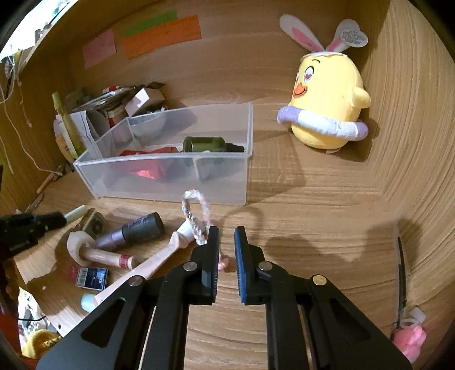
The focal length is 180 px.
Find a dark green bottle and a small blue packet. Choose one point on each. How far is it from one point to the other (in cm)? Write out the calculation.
Dark green bottle: at (208, 145), depth ~ 23.0 cm
Small blue packet: at (93, 278), depth ~ 13.6 cm
Difference in the image plane ~ 20.1 cm
Depth difference = 23.0 - 13.6 = 9.4 cm
Straight-line distance = sqrt(difference in the image plane**2 + depth difference**2) = sqrt(20.1**2 + 9.4**2) = 22.2 cm
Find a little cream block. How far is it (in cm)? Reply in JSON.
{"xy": [97, 224], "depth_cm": 18.5}
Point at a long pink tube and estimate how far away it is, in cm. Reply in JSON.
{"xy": [147, 264], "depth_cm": 14.1}
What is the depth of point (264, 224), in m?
0.185
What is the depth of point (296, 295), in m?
0.061
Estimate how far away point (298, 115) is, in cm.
21.7
